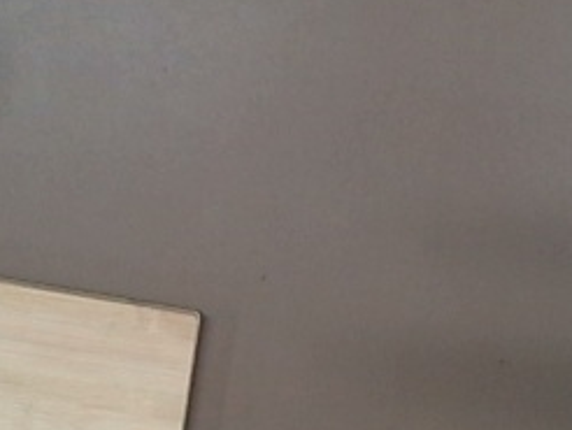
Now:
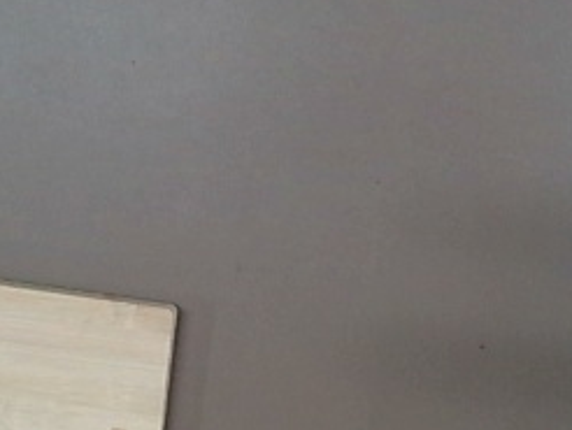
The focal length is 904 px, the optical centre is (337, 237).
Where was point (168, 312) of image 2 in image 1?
[192, 318]
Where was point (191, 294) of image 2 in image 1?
[215, 300]
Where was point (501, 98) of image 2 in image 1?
[528, 116]
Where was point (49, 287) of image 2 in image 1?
[74, 290]
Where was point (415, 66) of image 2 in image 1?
[444, 81]
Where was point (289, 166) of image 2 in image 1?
[316, 177]
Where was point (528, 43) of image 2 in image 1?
[558, 62]
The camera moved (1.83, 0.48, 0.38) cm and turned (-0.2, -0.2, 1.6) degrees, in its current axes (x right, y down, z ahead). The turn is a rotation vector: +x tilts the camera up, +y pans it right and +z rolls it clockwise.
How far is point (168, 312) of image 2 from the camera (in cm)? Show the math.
In image 1: (192, 318)
Lens distortion: small
Corrected for the turn = (192, 318) rotated by (0.2, 0.2, -1.6) degrees = (198, 319)
Parallax in x = 198 − 168 = 30 px
Pixels from centre = 198 − 337 = -139 px
Depth = (focal length × move right − pixels from centre × move ahead) ÷ parallax = (904 × 1.83 − (-139) × 0.38) ÷ 30 = (1654.32 − (-52.82)) ÷ 30 = 1707.14 ÷ 30 = 56.9 cm
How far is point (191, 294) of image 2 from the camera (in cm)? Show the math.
In image 1: (215, 300)
Lens distortion: small
Corrected for the turn = (215, 300) rotated by (0.2, 0.2, -1.6) degrees = (220, 300)
Parallax in x = 220 − 191 = 29 px
Pixels from centre = 220 − 337 = -117 px
Depth = (focal length × move right − pixels from centre × move ahead) ÷ parallax = (904 × 1.83 − (-117) × 0.38) ÷ 29 = (1654.32 − (-44.46)) ÷ 29 = 1698.78 ÷ 29 = 58.6 cm
